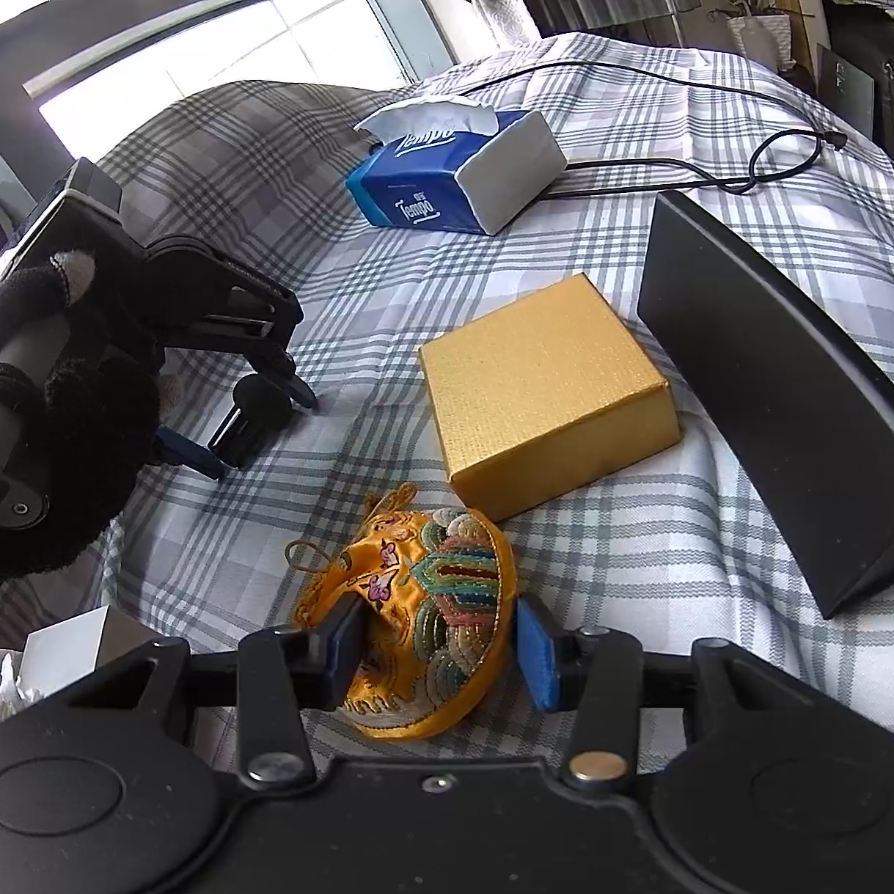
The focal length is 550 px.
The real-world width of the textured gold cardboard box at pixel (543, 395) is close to 83 mm.
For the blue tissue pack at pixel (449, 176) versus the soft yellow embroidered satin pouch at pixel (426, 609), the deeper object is the blue tissue pack.
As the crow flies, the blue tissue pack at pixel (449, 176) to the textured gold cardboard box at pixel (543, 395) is 216 mm.
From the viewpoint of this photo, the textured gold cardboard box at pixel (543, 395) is 195 mm away.
